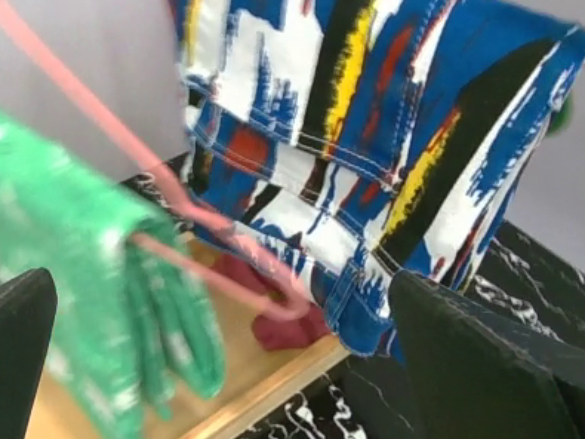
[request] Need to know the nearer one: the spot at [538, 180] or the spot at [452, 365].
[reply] It looks like the spot at [452, 365] is nearer.
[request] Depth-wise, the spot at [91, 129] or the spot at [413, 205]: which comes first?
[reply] Looks like the spot at [413, 205].
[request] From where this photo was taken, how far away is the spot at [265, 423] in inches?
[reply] Roughly 24.7 inches.
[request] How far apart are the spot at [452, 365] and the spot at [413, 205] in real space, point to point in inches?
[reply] approx 8.3 inches
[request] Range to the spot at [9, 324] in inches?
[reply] About 4.5 inches from the camera.
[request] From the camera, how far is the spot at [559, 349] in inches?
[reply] Looks like 4.0 inches.
